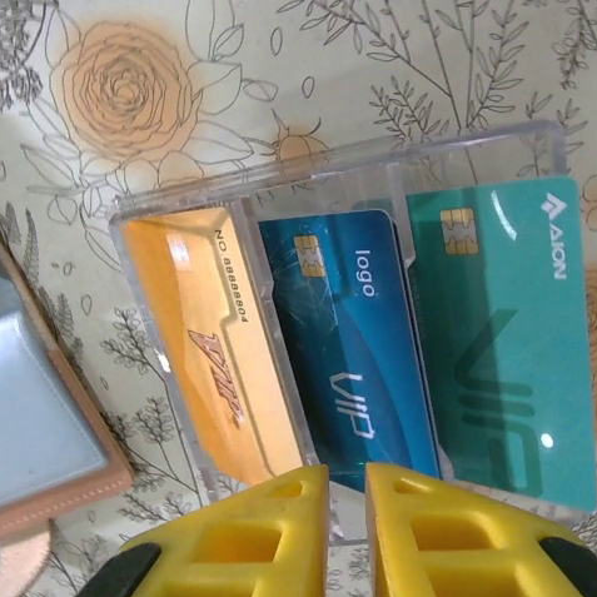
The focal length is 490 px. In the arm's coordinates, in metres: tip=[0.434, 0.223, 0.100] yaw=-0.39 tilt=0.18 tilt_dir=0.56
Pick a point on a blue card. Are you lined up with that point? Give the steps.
Blue card: pixel (346, 363)
Spot straight below the gripper: (329, 381)
Offset right in the image ≈ 0.005 m
Offset up in the image ≈ 0.006 m
Image right, in the arm's axes = (cos(yaw), sin(yaw)) = (cos(-0.39), sin(-0.39)) = (0.925, -0.380)
Image up, in the arm's axes = (-sin(yaw), cos(yaw)) = (0.380, 0.925)
Move = offset right × image right + offset up × image up = 0.005 × (0.925, -0.380) + 0.006 × (0.380, 0.925) = (0.007, 0.004) m
Goal = tip + move = (0.434, 0.223) + (0.007, 0.004) = (0.441, 0.227) m
Distance to move = √(0.007² + 0.004²) = 0.008 m
Lined up (within 0.02 m)? 0.008 < 0.02, so yes
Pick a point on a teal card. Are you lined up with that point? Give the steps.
Teal card: pixel (508, 339)
Spot straight below the gripper: (329, 381)
Offset right in the image ≈ 0.043 m
Offset up in the image ≈ 0.017 m
Image right, in the arm's axes = (cos(yaw), sin(yaw)) = (cos(-0.39), sin(-0.39)) = (0.925, -0.380)
Image up, in the arm's axes = (-sin(yaw), cos(yaw)) = (0.380, 0.925)
Move = offset right × image right + offset up × image up = 0.043 × (0.925, -0.380) + 0.017 × (0.380, 0.925) = (0.046, -0.001) m
Goal = tip + move = (0.434, 0.223) + (0.046, -0.001) = (0.480, 0.222) m
Distance to move = √(0.046² + (-0.001)²) = 0.046 m
Lined up (within 0.02 m)? 0.046 ≥ 0.02, so no
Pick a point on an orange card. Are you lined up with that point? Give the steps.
Orange card: pixel (208, 363)
Spot straight below the gripper: (329, 381)
Offset right in the image ≈ -0.035 m
Offset up in the image ≈ 0.001 m
Image right, in the arm's axes = (cos(yaw), sin(yaw)) = (cos(-0.39), sin(-0.39)) = (0.925, -0.380)
Image up, in the arm's axes = (-sin(yaw), cos(yaw)) = (0.380, 0.925)
Move = offset right × image right + offset up × image up = -0.035 × (0.925, -0.380) + 0.001 × (0.380, 0.925) = (-0.032, 0.014) m
Goal = tip + move = (0.434, 0.223) + (-0.032, 0.014) = (0.402, 0.237) m
Distance to move = √((-0.032)² + 0.014²) = 0.035 m
Lined up (within 0.02 m)? 0.035 ≥ 0.02, so no
